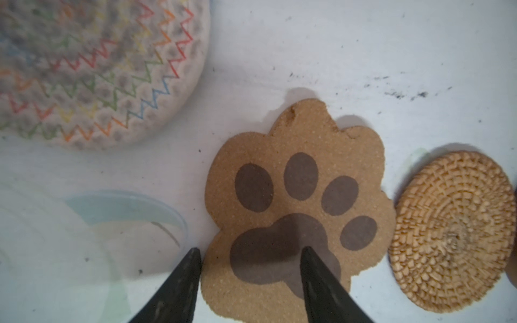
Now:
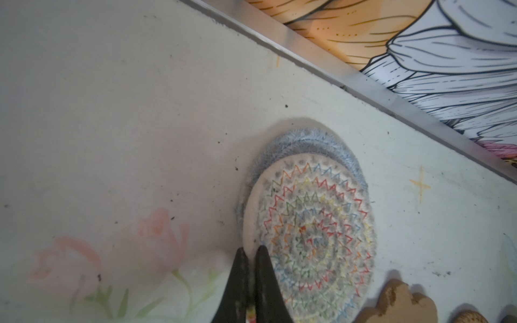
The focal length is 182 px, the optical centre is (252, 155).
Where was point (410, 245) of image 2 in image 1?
[336, 51]
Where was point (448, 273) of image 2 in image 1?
[422, 94]
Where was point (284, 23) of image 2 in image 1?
out of view
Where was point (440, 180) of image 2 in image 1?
out of view
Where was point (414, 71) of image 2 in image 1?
out of view
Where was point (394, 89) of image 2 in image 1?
out of view
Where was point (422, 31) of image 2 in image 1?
out of view
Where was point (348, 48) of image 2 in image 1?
out of view
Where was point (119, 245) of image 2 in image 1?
out of view
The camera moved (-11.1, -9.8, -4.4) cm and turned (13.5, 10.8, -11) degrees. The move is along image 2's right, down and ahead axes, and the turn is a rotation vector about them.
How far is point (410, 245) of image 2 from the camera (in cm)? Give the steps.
Match in image 1: (336, 51)
Lens distortion: small, but non-square pixels can throw off triangulation
Depth ≈ 16.6 cm
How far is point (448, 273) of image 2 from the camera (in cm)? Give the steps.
Match in image 1: (422, 94)
Lens distortion: small, but non-square pixels can throw off triangulation
Depth ≈ 18.4 cm
